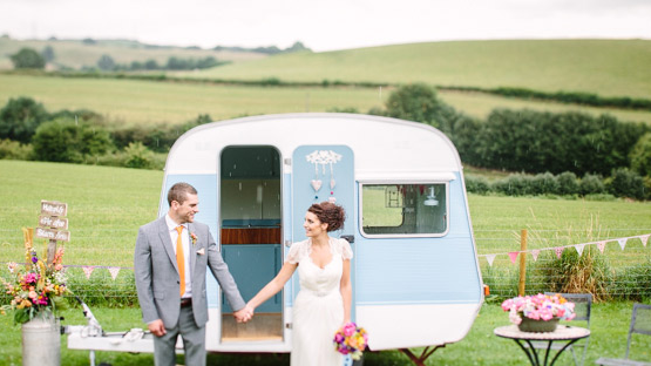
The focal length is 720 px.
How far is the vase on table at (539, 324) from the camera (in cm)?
567.2
